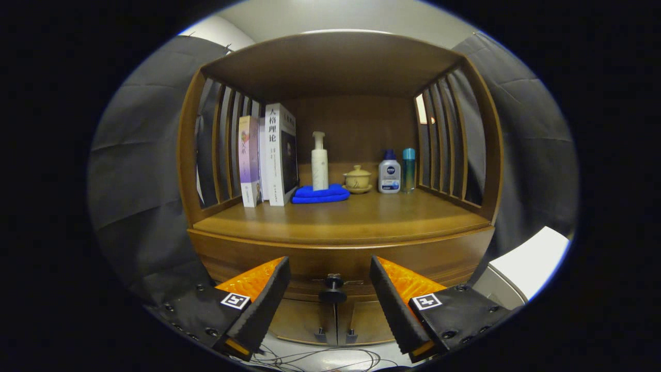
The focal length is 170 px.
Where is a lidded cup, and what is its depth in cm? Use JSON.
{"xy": [357, 179], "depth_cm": 43.8}
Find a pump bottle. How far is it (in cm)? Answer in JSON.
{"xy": [319, 163], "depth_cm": 43.2}
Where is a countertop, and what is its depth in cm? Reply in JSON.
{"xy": [356, 216], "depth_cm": 28.3}
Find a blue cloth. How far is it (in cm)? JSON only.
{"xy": [319, 194], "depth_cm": 38.4}
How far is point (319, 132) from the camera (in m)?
0.420
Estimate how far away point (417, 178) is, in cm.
50.4
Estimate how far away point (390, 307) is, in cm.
7.6
